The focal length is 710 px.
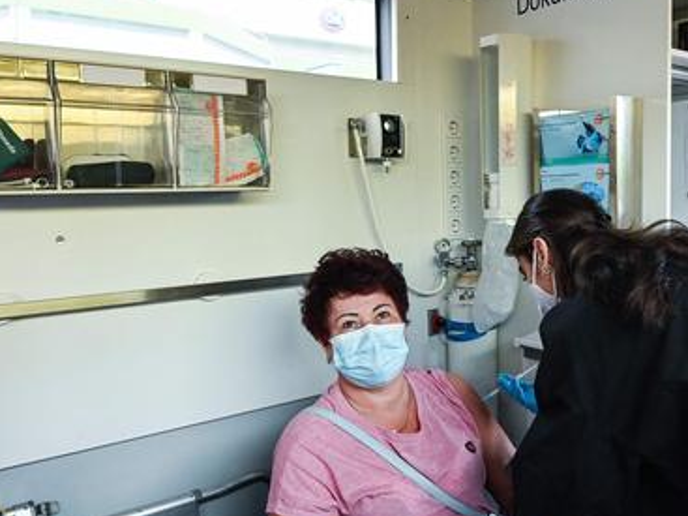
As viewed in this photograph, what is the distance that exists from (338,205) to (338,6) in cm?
71

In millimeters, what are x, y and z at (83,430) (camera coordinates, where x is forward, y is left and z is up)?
(1914, 694, -463)

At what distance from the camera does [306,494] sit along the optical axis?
4.76 ft

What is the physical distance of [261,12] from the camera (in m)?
2.30

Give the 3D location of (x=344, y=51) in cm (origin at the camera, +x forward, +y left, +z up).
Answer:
(248, 0, 71)

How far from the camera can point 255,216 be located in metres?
2.18

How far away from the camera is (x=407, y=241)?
253cm

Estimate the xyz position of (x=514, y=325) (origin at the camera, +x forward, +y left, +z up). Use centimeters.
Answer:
(264, -65, -26)

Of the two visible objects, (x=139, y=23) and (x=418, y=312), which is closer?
(x=139, y=23)

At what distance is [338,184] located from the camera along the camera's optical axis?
92.3 inches

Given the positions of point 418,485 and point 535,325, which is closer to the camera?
point 418,485

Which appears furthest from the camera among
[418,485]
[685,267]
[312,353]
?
[312,353]

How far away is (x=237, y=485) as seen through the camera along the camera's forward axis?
6.85ft

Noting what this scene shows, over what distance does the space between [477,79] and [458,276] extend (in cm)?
74

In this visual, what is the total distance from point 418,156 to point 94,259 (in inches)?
46.4

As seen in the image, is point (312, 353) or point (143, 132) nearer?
point (143, 132)

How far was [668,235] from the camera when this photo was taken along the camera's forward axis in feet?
3.87

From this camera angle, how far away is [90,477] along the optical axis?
1938 millimetres

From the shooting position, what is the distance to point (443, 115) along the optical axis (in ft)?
8.51

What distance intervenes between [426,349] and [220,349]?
0.84m

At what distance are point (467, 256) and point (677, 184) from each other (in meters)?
0.84

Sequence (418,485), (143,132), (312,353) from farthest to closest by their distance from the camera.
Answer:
(312,353) > (143,132) > (418,485)

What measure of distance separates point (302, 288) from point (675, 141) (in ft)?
5.01
